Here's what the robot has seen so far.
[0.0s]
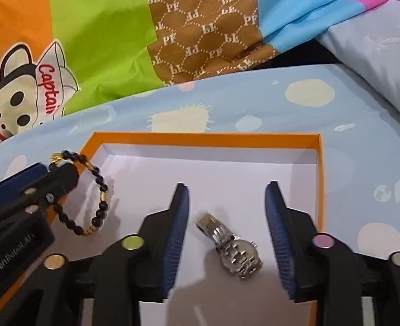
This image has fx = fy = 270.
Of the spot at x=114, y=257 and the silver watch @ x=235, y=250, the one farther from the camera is the silver watch @ x=235, y=250.
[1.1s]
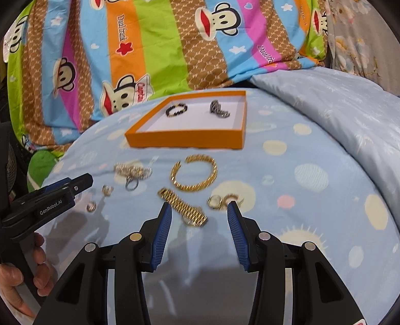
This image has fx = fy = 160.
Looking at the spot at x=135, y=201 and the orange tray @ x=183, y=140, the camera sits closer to the spot at x=135, y=201.
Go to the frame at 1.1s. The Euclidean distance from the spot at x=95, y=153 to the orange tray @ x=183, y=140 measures 22.8 cm.
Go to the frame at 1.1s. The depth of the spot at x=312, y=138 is 21.4 cm.
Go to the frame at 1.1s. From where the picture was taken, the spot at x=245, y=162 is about 20.0 cm away.
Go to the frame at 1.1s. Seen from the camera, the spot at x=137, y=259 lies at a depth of 6.1 cm.
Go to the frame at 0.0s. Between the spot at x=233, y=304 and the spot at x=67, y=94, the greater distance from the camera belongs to the spot at x=67, y=94.
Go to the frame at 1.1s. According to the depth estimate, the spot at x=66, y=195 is 11.2 cm from the camera.
